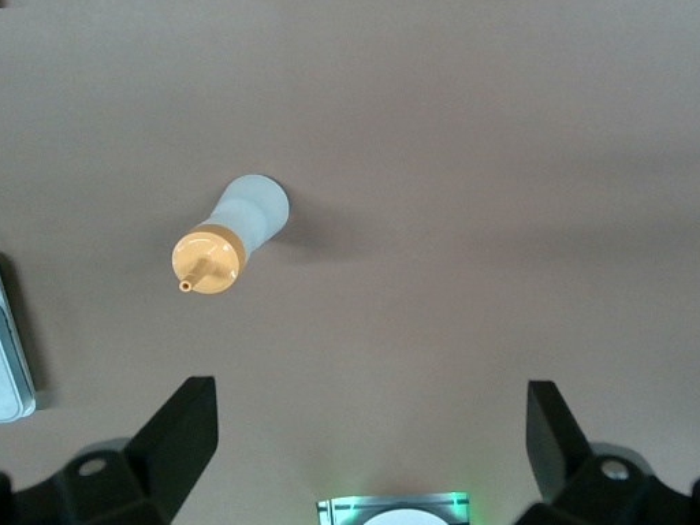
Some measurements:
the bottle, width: Roughly 4.6 centimeters
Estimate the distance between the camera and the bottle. Roughly 40.9 centimeters
